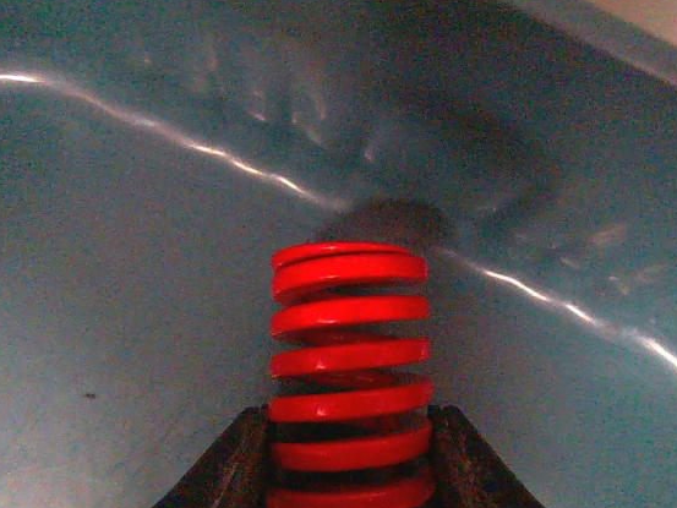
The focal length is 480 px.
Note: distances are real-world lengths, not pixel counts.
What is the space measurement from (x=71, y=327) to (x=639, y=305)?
4.96 inches

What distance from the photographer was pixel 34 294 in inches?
4.09

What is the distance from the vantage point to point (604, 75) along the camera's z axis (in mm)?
61

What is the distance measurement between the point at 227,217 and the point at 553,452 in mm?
94

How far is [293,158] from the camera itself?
107 millimetres

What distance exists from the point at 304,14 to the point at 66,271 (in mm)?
75

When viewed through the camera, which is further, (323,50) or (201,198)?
(201,198)

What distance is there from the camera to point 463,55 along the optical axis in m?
0.068

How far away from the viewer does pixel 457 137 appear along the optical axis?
0.083m

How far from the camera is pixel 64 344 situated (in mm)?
103

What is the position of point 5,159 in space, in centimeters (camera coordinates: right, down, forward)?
(-7.5, -2.1, 10.8)

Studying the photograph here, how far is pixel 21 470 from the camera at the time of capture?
0.318ft

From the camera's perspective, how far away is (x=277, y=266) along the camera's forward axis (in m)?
0.090

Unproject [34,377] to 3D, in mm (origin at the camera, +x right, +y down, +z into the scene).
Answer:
(-64, 26, 101)

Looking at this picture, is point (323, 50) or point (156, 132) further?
point (156, 132)

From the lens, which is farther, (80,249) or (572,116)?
(80,249)

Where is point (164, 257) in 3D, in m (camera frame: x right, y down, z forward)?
(-0.039, 0.001, 0.108)

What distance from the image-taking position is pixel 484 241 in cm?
10.8

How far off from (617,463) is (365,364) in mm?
76

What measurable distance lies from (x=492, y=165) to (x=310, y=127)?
0.119 feet

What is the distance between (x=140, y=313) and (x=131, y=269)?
0.010 meters
